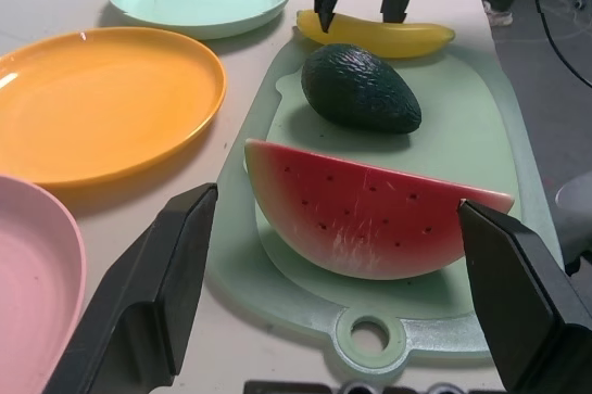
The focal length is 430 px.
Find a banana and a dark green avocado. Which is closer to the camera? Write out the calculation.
Banana: pixel (387, 40), depth: about 38.4 cm
Dark green avocado: pixel (353, 89), depth: about 29.0 cm
Compare the depths: 29.0 < 38.4
Answer: dark green avocado
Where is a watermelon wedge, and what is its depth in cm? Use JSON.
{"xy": [363, 220], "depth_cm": 21.0}
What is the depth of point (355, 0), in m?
0.496
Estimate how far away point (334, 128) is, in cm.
32.2
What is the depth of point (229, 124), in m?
0.330
